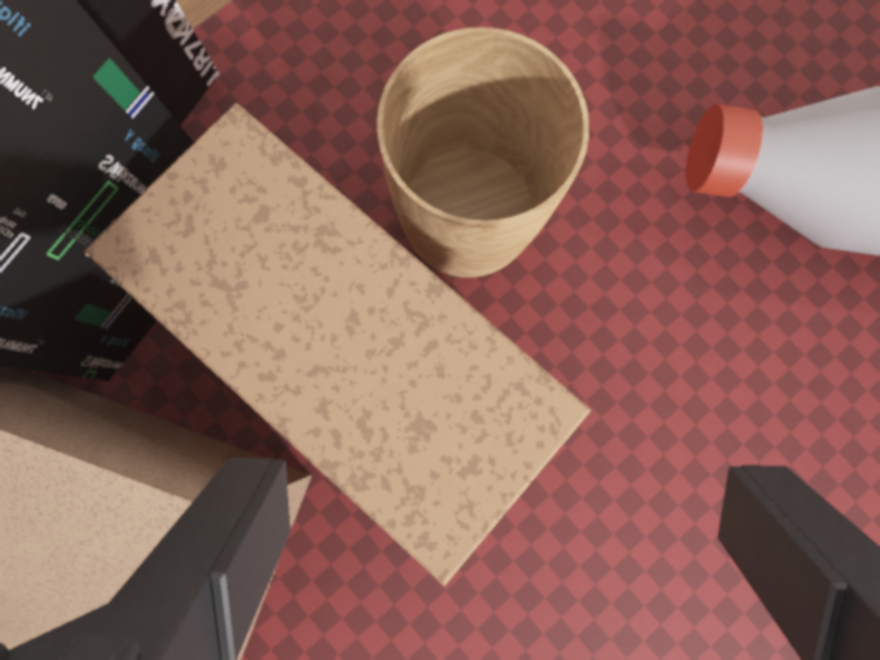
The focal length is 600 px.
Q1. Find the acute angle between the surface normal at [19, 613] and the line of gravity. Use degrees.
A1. 47

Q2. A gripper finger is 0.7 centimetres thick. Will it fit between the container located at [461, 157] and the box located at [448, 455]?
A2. Yep.

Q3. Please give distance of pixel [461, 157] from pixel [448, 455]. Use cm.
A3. 13.4

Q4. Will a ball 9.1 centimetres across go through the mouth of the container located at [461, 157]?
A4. Nope.

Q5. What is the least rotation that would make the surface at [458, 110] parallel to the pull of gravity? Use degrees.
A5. 3

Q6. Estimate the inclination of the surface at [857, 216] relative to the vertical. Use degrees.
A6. 25

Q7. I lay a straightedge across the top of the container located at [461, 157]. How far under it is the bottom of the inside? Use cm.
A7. 6.7

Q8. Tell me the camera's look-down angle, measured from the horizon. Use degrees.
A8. 81

